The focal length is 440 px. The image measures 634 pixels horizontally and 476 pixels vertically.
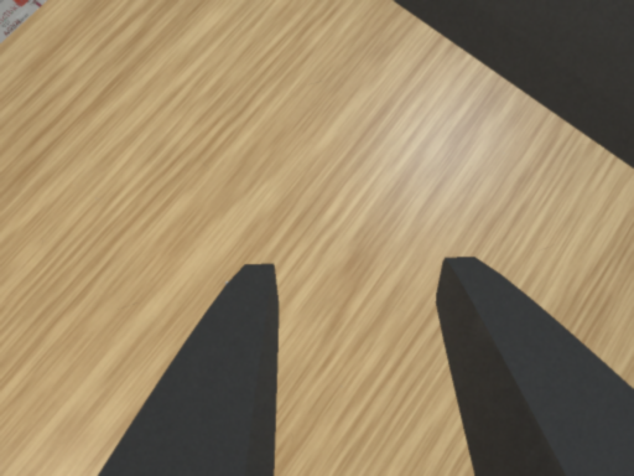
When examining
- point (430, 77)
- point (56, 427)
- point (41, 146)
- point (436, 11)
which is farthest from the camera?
point (436, 11)

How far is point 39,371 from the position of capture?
36.2 cm

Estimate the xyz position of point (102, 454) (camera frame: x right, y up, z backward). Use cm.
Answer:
(-17.3, -17.4, -35.4)

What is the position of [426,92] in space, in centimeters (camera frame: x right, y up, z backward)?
(11.1, 14.7, -44.3)

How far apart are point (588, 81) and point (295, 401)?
559mm

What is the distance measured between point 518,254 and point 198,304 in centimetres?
29.9

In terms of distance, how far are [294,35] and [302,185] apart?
15.9 centimetres

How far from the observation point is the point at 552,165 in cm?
43.7

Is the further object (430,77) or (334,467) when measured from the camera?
(430,77)

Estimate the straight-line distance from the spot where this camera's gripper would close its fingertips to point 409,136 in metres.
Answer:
0.349

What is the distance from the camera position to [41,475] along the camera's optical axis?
1.139 feet

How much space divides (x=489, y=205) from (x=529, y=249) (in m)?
0.056

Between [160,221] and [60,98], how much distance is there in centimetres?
15.3

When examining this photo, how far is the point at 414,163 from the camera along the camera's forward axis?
426mm

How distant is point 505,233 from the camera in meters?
0.419

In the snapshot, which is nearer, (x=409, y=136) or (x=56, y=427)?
(x=56, y=427)

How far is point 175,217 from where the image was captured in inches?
15.63

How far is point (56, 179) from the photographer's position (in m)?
0.395

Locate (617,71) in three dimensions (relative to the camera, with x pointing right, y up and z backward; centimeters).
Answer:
(37.7, 20.9, -55.0)

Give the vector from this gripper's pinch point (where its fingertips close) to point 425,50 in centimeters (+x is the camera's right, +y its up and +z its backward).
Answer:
(10.1, 20.4, -34.2)

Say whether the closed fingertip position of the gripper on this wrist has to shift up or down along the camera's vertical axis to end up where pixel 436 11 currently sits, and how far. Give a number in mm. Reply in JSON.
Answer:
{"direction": "up", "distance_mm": 346}

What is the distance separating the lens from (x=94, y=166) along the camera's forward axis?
401mm

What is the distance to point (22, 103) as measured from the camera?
40.7 cm

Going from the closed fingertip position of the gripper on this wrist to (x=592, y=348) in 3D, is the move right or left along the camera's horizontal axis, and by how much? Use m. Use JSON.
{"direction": "right", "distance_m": 0.243}

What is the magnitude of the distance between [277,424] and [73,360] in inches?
7.04

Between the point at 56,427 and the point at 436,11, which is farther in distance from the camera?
the point at 436,11

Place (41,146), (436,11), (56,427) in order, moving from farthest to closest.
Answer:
(436,11)
(41,146)
(56,427)
